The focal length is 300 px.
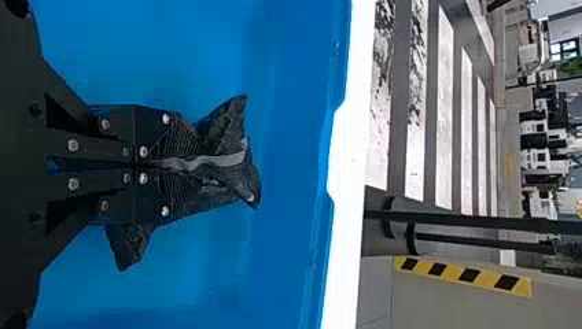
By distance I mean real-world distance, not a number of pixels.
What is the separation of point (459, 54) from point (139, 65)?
4478 millimetres

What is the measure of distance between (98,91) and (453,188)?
3.76 meters

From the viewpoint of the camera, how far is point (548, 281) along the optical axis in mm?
1679

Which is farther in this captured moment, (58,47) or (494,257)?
(494,257)

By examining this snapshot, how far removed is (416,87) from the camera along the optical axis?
269.5 cm

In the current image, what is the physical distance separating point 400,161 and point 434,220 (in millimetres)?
1066

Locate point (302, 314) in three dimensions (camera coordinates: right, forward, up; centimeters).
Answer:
(0.5, 22.6, -11.6)

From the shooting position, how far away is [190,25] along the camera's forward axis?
9.32 inches

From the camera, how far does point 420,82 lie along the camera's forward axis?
277.7cm

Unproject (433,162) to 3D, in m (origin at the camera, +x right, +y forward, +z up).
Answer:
(1.359, 2.939, 0.006)

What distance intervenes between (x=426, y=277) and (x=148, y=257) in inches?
85.50

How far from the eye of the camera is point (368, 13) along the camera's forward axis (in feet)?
1.54

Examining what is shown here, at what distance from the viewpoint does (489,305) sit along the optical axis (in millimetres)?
1753

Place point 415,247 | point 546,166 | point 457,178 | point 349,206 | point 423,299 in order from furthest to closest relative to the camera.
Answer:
point 546,166
point 457,178
point 415,247
point 423,299
point 349,206

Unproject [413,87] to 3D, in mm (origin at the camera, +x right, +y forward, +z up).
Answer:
(1050, 2639, 677)

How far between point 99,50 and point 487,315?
2228 millimetres

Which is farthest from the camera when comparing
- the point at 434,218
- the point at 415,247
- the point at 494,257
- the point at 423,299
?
the point at 494,257

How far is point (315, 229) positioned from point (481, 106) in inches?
214.04

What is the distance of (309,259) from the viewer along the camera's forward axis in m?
0.24

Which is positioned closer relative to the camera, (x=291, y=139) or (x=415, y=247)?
(x=291, y=139)

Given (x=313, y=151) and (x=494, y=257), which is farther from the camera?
(x=494, y=257)

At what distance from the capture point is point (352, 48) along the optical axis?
42.0 centimetres

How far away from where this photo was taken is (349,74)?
0.41m
